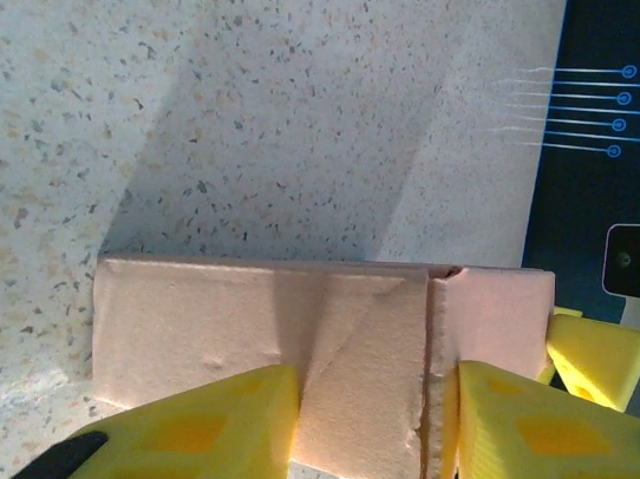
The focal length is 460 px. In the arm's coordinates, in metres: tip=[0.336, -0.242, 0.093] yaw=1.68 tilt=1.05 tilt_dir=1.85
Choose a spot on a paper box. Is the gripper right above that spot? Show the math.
Paper box: pixel (280, 317)
Where the gripper would land: (369, 386)
Gap right in the image ≈ -0.002 m
Gap up in the image ≈ 0.010 m
Image right, in the arm's axes = (cos(yaw), sin(yaw)) = (cos(1.68), sin(1.68)) = (-0.109, 0.994)
Image up, in the arm's axes = (-sin(yaw), cos(yaw)) = (-0.994, -0.109)
Move = gap right · image right + gap up · image up = -0.002 · (-0.109, 0.994) + 0.010 · (-0.994, -0.109) = (-0.010, -0.003) m
Target = tip + move = (0.336, -0.242) + (-0.010, -0.003) = (0.326, -0.245) m
Distance to move = √((-0.010)² + (-0.003)²) = 0.010 m
Lined up (within 0.02 m)? 0.010 < 0.02, so yes
